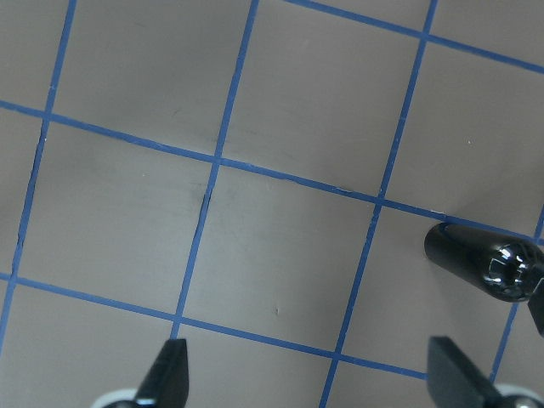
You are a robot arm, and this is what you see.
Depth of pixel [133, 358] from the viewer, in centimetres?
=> Around 57.5 centimetres.
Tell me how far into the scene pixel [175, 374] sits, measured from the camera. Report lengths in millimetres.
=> Around 129 millimetres.
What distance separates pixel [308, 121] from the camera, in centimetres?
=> Around 55.6 centimetres.
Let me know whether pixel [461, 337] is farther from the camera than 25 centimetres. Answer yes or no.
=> Yes.
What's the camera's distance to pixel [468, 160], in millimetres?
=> Around 567 millimetres.
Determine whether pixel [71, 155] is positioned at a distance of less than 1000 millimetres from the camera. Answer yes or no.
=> Yes.
